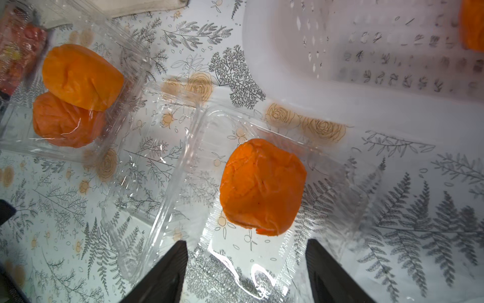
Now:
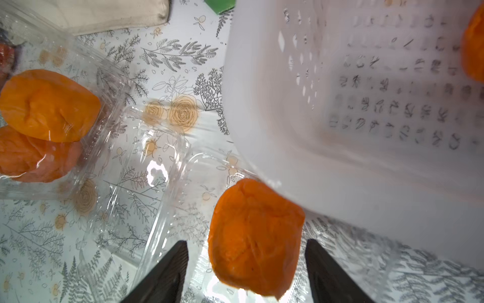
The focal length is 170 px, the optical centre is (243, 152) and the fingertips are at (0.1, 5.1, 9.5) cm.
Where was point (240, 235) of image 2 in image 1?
[249, 175]
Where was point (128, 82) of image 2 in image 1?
[149, 61]
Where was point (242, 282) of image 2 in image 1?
[250, 214]
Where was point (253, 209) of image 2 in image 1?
[260, 158]
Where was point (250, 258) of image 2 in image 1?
[257, 194]
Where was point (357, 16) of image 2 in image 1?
out of view
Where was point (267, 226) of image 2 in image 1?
[273, 170]
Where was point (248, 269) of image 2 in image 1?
[255, 203]
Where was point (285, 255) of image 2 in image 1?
[288, 196]
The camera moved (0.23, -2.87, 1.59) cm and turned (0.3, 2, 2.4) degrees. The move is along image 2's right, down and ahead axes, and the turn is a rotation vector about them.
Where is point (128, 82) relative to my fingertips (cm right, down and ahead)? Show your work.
Match in image 1: (149, 61)
Lens distortion: small, but non-square pixels can throw off triangulation
Depth by eye ~ 22.1 cm
Right of the camera ~ -15.1 cm
Down from the camera ~ -8.5 cm
From the fingertips = (right, down, depth) - fingertips = (-15.1, -8.5, 22.1) - (0.1, 5.1, 9.5) = (-15.2, -13.6, 12.6) cm
Between the fingers? no
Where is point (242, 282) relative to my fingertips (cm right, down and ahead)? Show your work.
Match in image 1: (250, 214)
Lens distortion: small
With the camera's turn undone = (250, 214) rotated by (-0.3, -2, -2.4) degrees = (247, 215)
Parallax in y = 215 - 282 = -67 px
Pixels from centre = 215 - 152 = 63 px
Depth = (focal length * move down - pixels from centre * move ahead) / parallax = (170 * (-2.87) - 63 * 1.59) / (-67) = (-487.9 - 100.17) / (-67) = -588.07 / (-67) = 8.8 cm
Right of the camera ~ -0.1 cm
Down from the camera ~ 6.3 cm
From the fingertips = (right, down, depth) - fingertips = (-0.1, 6.3, 8.8) - (0.1, 5.1, 9.5) = (-0.2, 1.2, -0.7) cm
Between the fingers? yes
